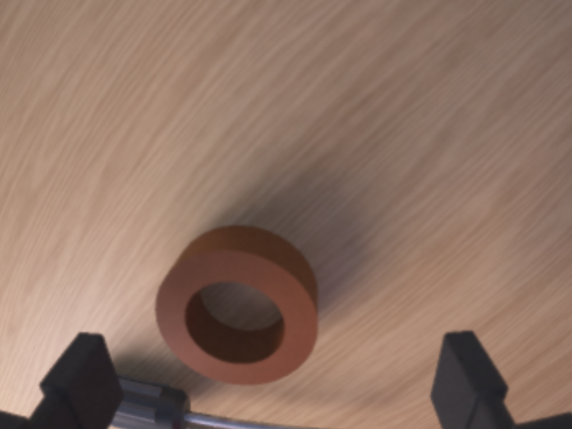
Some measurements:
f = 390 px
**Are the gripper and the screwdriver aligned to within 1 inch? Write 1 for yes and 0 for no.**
0

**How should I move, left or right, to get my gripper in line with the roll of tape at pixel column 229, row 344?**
Left.

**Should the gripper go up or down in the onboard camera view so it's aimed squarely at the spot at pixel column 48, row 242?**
Up.

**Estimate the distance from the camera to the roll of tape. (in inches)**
5.2 inches.

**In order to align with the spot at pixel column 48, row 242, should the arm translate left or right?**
Left.

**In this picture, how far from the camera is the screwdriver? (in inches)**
5.4 inches.

